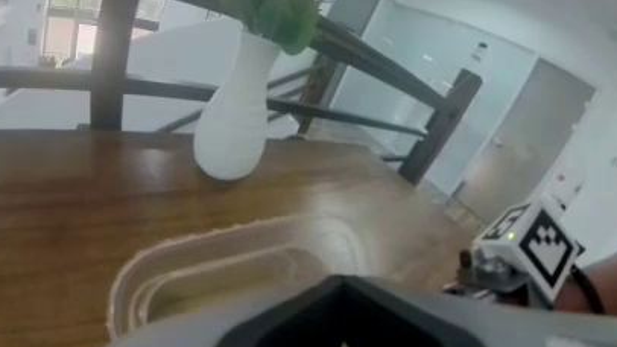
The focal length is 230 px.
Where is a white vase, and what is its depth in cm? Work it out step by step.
Position in the image: (233, 128)
Endpoints: (213, 96), (267, 120)
Size in pixels = √((267 - 213)² + (120 - 96)²) = 59 px
Actual size ≈ 7.8 cm
Depth = focal length × actual size / size in pixels = 230 × 7.8 / 59 = 30.4 cm
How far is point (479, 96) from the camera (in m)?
2.912
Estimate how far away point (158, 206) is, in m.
0.229
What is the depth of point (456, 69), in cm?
308.5
